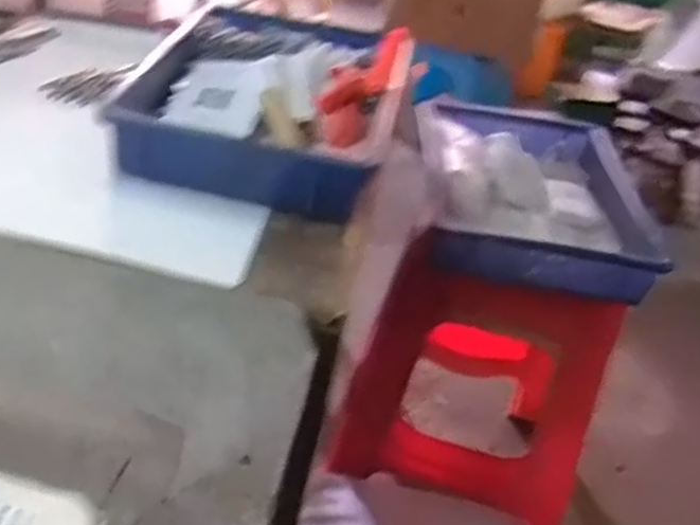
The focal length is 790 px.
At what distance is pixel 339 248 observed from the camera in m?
0.790

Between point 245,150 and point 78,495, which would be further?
point 245,150

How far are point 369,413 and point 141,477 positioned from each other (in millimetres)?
830

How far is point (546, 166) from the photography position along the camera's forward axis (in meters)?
1.384

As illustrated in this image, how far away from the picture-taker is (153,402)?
0.542 m

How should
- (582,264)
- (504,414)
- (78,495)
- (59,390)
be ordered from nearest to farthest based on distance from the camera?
(78,495) < (59,390) < (582,264) < (504,414)

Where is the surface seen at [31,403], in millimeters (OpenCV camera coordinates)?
(-223, 99, 522)

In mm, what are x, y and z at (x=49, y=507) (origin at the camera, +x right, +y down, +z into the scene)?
(-181, 148, 451)

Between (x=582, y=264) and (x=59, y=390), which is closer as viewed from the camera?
(x=59, y=390)

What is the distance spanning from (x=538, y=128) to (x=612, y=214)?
9.57 inches

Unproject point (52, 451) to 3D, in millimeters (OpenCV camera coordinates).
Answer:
(-194, 124, 490)

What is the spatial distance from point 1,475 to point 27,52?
0.808 meters

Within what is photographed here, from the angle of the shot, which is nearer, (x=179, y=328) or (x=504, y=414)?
(x=179, y=328)

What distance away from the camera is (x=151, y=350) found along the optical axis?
1.934ft

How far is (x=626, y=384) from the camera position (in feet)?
5.736

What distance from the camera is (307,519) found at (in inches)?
44.27

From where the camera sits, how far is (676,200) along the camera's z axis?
276.6 centimetres

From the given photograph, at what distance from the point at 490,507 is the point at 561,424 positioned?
0.182 m

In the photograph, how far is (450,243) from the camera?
1.052 metres

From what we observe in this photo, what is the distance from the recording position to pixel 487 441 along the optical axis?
5.487 ft

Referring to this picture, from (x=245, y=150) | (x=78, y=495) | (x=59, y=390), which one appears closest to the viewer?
(x=78, y=495)

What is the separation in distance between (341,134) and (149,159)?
0.281m

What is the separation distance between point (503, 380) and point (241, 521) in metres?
1.179
